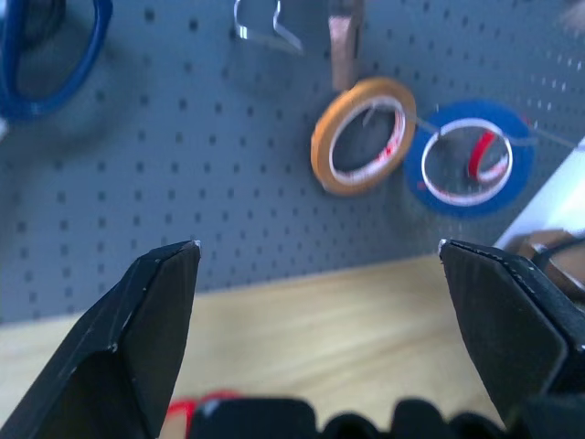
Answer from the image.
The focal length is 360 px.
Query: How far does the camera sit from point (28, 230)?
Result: 244 millimeters
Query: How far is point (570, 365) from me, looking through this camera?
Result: 61 millimeters
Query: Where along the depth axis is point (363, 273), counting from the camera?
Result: 468 millimeters
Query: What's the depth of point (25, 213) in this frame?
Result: 235 millimeters
